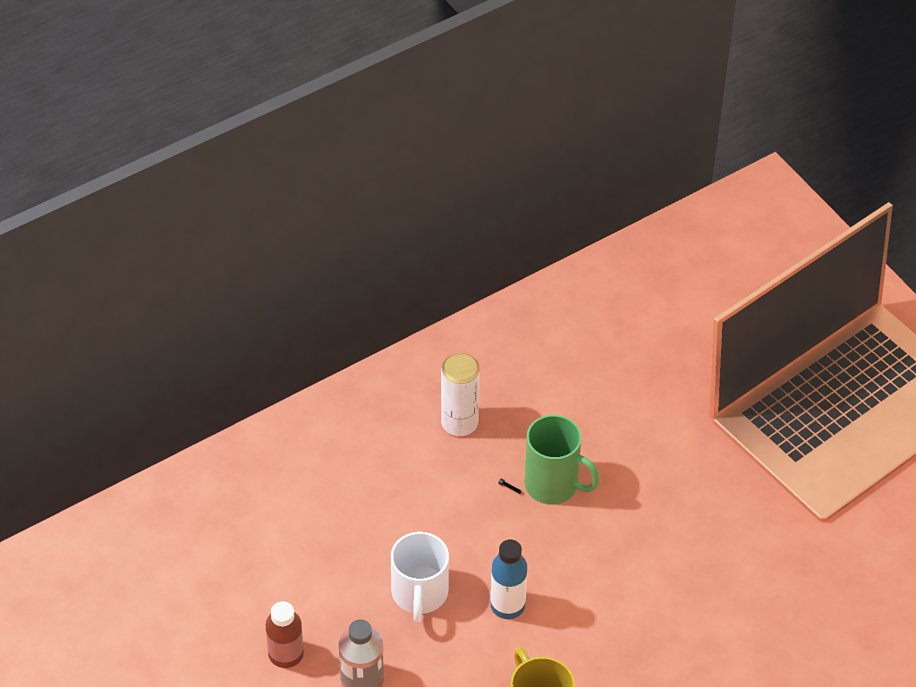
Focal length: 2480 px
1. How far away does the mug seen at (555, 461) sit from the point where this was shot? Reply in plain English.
The camera sees the mug seen at (555, 461) at a depth of 3.40 metres.
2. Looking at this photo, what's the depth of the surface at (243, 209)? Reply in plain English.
From the look of it, the surface at (243, 209) is 3.48 metres from the camera.
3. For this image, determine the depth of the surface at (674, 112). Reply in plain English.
From where the picture was taken, the surface at (674, 112) is about 3.94 metres away.
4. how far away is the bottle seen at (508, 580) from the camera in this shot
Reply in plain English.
From where the picture was taken, the bottle seen at (508, 580) is about 3.29 metres away.
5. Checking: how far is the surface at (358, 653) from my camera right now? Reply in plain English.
The range from the camera to the surface at (358, 653) is 3.22 metres.
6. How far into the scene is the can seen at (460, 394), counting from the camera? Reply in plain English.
Seen from the camera, the can seen at (460, 394) lies at a depth of 3.47 metres.
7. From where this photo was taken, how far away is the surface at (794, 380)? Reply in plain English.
The photo places the surface at (794, 380) at a depth of 3.60 metres.
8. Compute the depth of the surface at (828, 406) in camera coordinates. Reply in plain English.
The surface at (828, 406) has a depth from the camera of 3.57 metres.
